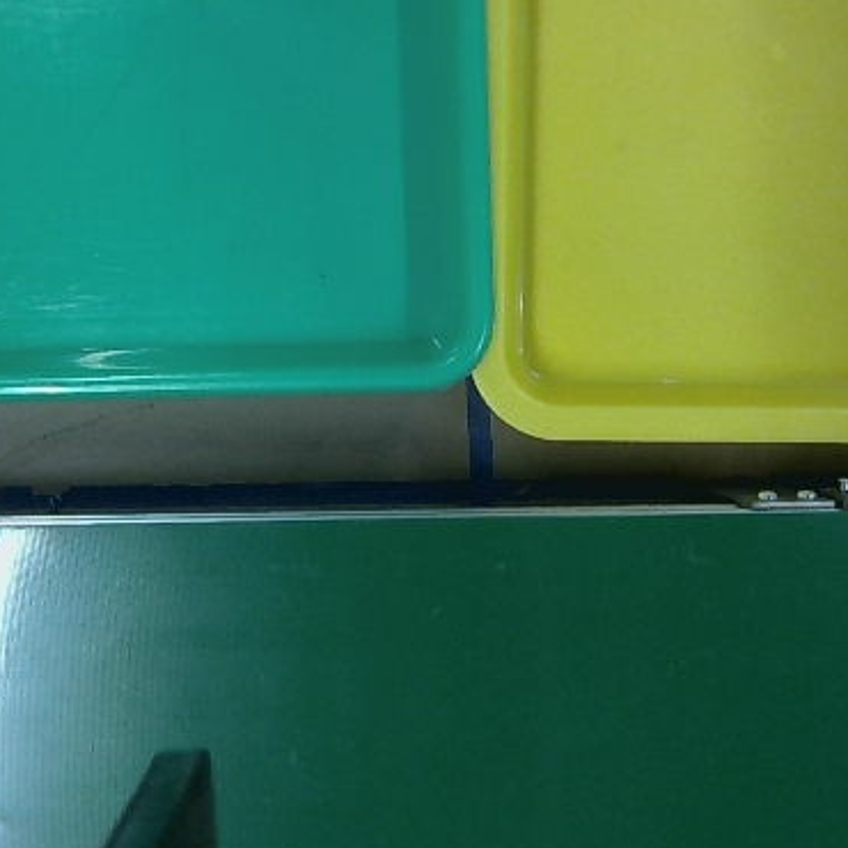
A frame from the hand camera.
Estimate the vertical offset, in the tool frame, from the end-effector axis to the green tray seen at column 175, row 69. up by 15.6 cm
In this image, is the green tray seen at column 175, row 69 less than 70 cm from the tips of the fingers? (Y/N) Y
